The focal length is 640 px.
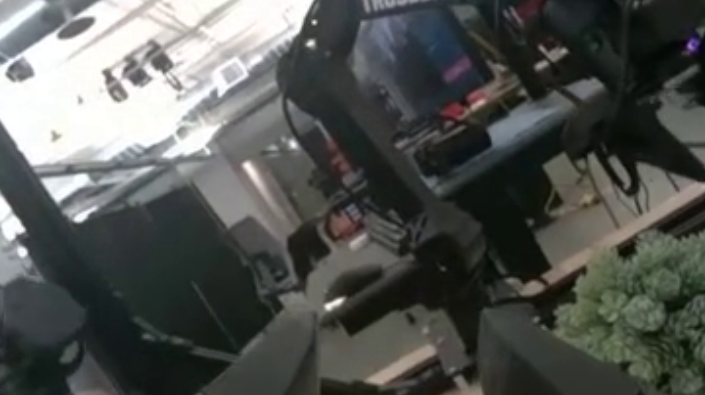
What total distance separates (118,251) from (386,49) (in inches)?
157.17

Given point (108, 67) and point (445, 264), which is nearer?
point (445, 264)

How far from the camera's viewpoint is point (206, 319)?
190.81 inches

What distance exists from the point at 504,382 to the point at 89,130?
16.189ft

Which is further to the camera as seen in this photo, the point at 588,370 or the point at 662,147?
the point at 662,147

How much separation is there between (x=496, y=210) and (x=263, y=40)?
3925 millimetres

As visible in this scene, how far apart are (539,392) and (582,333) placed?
1.179ft

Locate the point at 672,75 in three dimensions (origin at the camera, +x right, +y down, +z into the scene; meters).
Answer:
(0.257, -0.098, 0.518)

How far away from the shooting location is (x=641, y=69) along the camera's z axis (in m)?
0.511

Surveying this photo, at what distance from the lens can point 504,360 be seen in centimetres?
9.1

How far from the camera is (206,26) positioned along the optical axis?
4.671 m

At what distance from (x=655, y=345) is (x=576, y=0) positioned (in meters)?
0.316

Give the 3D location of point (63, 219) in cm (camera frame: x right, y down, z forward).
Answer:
(-33.3, 2.6, 72.4)

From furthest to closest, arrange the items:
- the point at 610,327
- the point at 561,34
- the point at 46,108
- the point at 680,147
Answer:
the point at 46,108 > the point at 561,34 > the point at 680,147 > the point at 610,327

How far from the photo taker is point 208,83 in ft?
15.560

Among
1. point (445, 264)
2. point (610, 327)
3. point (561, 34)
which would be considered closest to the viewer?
point (610, 327)

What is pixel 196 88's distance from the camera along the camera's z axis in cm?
472.8

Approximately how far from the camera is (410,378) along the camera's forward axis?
755mm

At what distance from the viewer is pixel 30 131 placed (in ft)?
14.469

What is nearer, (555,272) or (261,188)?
(555,272)

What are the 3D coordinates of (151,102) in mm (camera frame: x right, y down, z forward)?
(-1477, -695, 4674)

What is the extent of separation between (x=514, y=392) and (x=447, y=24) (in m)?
0.989

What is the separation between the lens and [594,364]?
0.267ft
